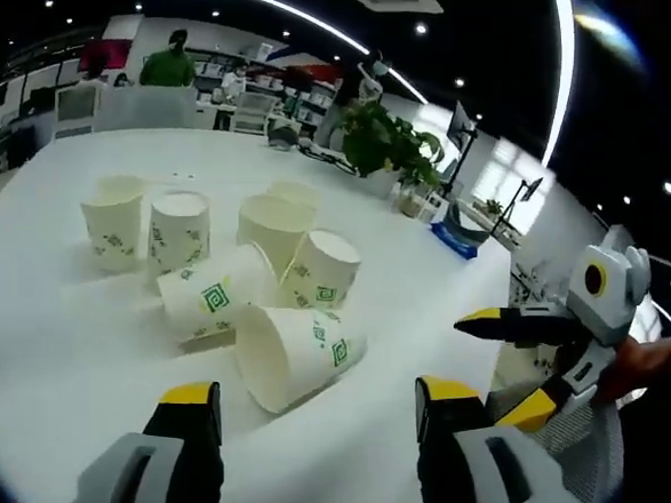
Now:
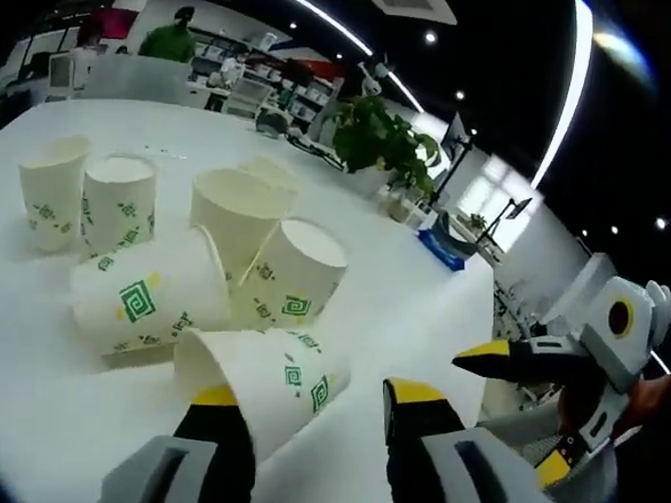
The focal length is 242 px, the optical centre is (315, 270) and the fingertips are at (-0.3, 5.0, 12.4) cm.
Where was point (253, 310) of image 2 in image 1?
[294, 300]
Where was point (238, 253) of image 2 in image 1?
[279, 259]
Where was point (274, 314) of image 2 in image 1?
[310, 302]
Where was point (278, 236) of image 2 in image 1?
[307, 243]
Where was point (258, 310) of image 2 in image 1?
[298, 299]
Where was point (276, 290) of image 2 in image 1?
[310, 284]
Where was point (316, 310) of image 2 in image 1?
[341, 296]
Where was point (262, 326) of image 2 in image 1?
[303, 308]
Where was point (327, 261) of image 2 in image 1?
[345, 258]
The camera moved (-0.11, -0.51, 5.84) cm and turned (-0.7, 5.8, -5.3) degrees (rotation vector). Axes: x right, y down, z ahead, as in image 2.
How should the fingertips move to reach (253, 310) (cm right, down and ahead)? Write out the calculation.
In image 1: (294, 300)
Lens distortion: small
With the camera's turn undone = (294, 300) rotated by (0.7, -5.8, 5.3) degrees = (266, 294)
Parallax in y = 294 - 310 = -16 px
Pixels from centre = 294 - 270 = 24 px
Depth = (focal length × move down - pixels from centre × move ahead) / parallax = (242 × (-0.51) - 24 × 5.84) / (-16) = (-123.42 - 140.16) / (-16) = -263.58 / (-16) = 16.5 cm
Right of the camera ≈ -4.4 cm
Down from the camera ≈ 2.8 cm
From the fingertips = (right, down, depth) - fingertips = (-4.4, 2.8, 16.5) - (-0.3, 5.0, 12.4) = (-4.1, -2.2, 4.1) cm
Between the fingers? no
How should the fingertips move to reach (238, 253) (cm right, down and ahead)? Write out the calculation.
In image 1: (279, 259)
Lens distortion: too large to triangulate
Estimated depth ≈ 16.5 cm
Right of the camera ≈ -5.5 cm
Down from the camera ≈ -1.2 cm
From the fingertips = (right, down, depth) - fingertips = (-5.5, -1.2, 16.5) - (-0.3, 5.0, 12.4) = (-5.2, -6.2, 4.1) cm
Between the fingers? no
